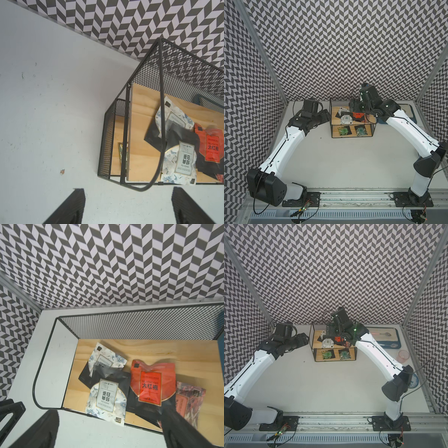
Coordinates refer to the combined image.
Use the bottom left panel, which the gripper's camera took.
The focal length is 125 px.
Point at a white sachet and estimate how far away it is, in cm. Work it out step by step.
Location: (107, 399)
Edge pixels: (90, 391), (126, 399)
Apparent size = √((126 - 90)² + (399 - 391)²) = 37 px
Actual size ≈ 7.2 cm
Distance = focal length × actual size / apparent size = 125 × 7.2 / 37 = 24.3 cm
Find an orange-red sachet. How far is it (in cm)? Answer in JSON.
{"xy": [150, 388], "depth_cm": 21.6}
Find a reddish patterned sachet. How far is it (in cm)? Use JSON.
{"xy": [191, 398], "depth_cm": 19.4}
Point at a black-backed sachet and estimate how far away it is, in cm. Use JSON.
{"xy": [119, 379], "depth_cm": 24.1}
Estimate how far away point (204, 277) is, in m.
0.37
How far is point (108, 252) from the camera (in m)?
0.36
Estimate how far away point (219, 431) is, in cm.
17.7
